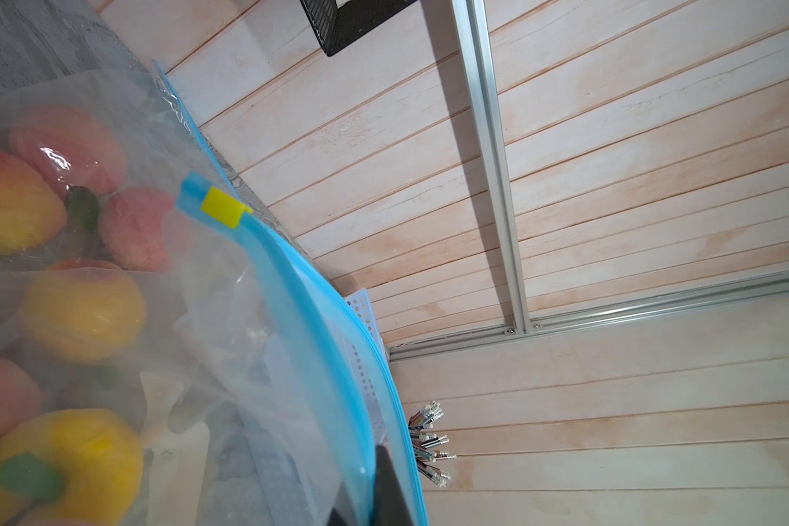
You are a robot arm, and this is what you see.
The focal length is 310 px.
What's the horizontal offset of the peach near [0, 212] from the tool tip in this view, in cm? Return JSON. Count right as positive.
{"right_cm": -24.1}
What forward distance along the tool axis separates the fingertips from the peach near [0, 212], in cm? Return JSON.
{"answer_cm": 13.9}
